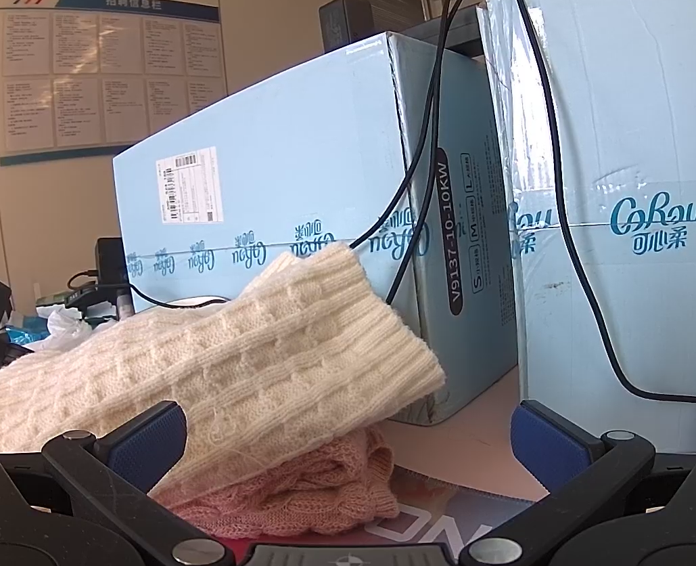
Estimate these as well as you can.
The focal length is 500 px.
pink sweater in view: yes
pixel of the blue boxes: (295, 186)
depth of the spot at (78, 139): 1893 millimetres
